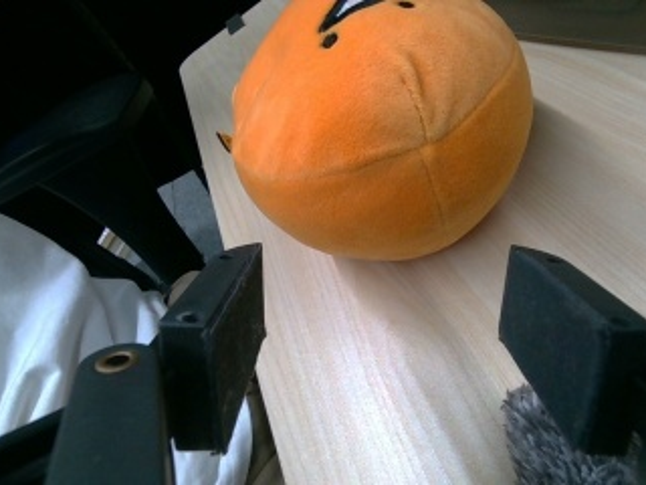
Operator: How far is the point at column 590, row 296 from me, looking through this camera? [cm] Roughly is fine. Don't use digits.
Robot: seven centimetres
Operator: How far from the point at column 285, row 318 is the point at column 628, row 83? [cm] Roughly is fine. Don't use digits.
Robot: twenty centimetres
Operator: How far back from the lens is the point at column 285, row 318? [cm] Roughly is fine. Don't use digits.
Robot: twenty-two centimetres
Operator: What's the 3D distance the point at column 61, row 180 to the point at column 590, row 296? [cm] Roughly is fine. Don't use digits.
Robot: forty-nine centimetres
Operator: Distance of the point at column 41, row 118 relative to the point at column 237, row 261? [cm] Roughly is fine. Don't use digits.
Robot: forty-six centimetres
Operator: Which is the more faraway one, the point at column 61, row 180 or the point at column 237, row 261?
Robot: the point at column 61, row 180
